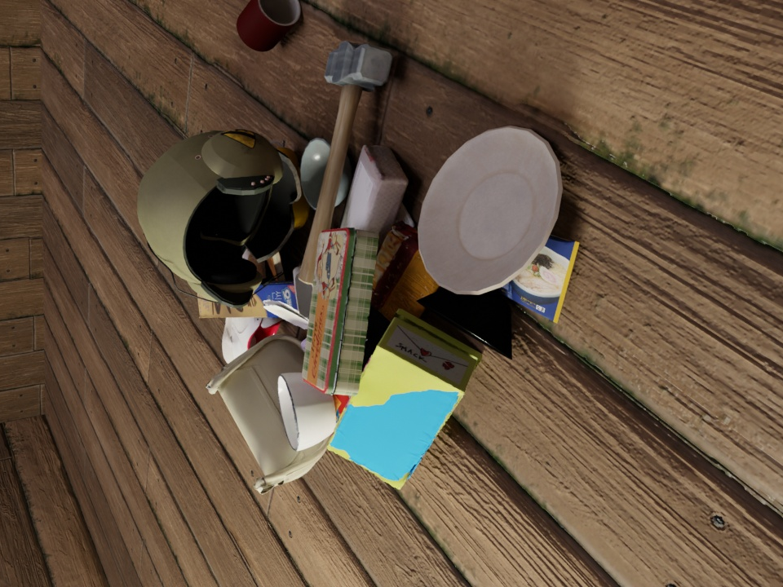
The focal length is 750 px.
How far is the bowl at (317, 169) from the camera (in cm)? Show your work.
Edges: (316, 138), (316, 210)
True size ≈ 10.6 cm
Size in pixels = 210 − 138 = 72 px
Distance from the camera = focal length × true size ÷ size in pixels = 750 × 10.6 ÷ 72 = 110.4 cm
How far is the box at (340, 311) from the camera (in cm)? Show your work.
Edges: (351, 228), (330, 395)
True size ≈ 21.1 cm
Size in pixels = √((351 − 330)² + (395 − 228)²) = 168 px
Distance from the camera = focal length × true size ÷ size in pixels = 750 × 21.1 ÷ 168 = 94.2 cm
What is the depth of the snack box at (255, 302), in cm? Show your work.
Edges: (198, 310), (296, 298)
True size ≈ 16.6 cm
Size in pixels = √((296 − 198)² + (310 − 298)²) = 99 px
Distance from the camera = focal length × true size ÷ size in pixels = 750 × 16.6 ÷ 99 = 125.8 cm
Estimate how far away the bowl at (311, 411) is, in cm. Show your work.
Edges: (297, 372), (297, 451)
True size ≈ 11.7 cm
Size in pixels = 451 − 372 = 79 px
Distance from the camera = focal length × true size ÷ size in pixels = 750 × 11.7 ÷ 79 = 111.1 cm
